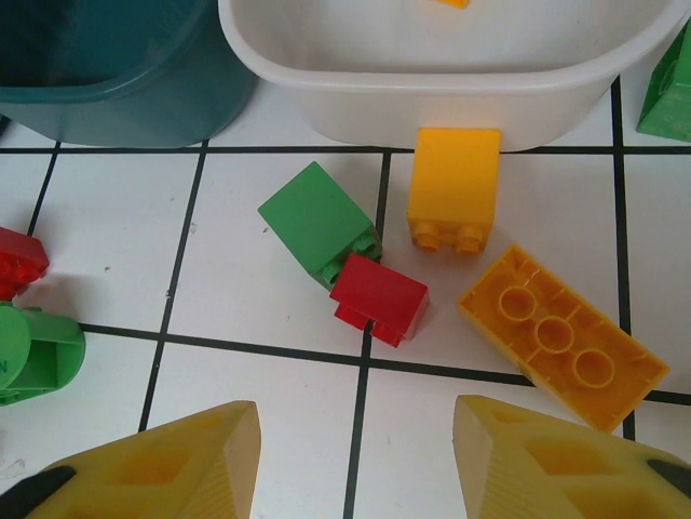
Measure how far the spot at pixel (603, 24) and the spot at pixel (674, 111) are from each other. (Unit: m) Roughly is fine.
0.06 meters
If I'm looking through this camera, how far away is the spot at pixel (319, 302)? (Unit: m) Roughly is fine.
0.19 meters
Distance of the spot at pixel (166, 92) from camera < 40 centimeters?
yes
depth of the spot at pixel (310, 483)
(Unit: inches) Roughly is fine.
7 inches
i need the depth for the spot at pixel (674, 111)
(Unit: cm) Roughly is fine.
16 centimeters
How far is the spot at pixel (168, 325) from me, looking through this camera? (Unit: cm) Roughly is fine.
21 centimeters
